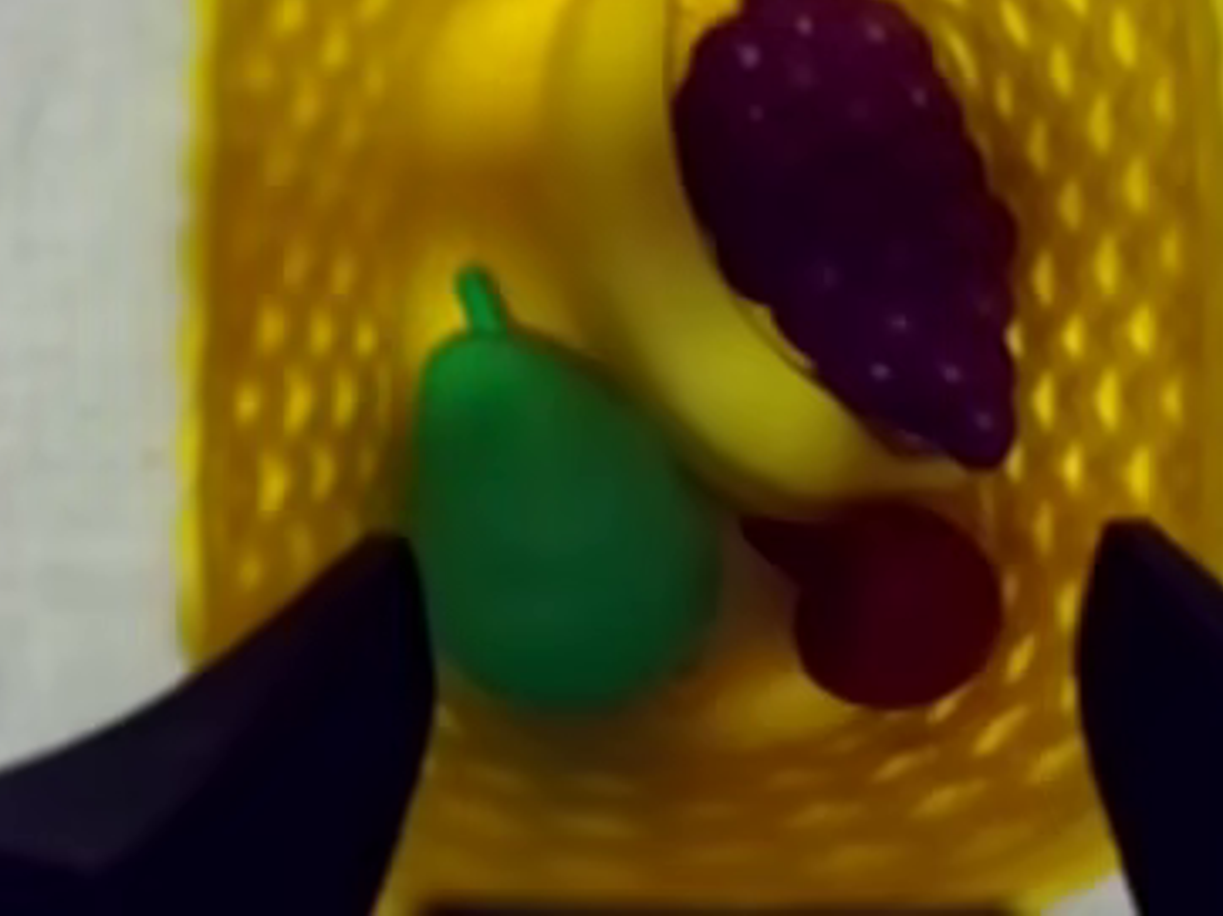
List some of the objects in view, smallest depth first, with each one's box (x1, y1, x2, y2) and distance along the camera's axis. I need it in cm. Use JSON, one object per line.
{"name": "green toy pear", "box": [409, 267, 720, 713], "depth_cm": 24.7}
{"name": "red toy fruit", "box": [743, 500, 1003, 710], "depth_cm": 24.9}

